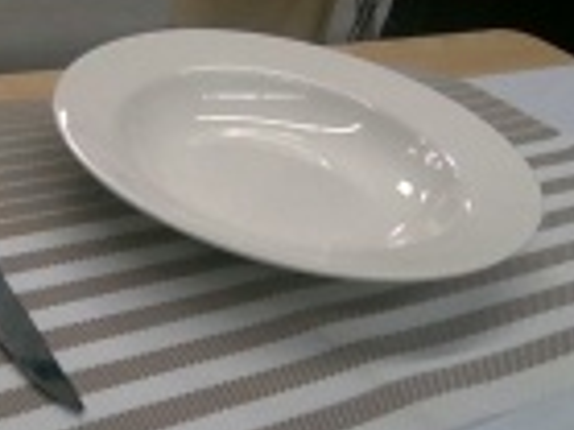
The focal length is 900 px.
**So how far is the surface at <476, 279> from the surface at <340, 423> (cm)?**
12.7 cm

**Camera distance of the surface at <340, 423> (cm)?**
31.0 cm

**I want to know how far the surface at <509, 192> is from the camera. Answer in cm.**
41.8 cm

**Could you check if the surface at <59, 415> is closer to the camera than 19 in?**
Yes

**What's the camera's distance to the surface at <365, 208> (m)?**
0.424 m

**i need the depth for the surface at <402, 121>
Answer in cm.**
47.1 cm

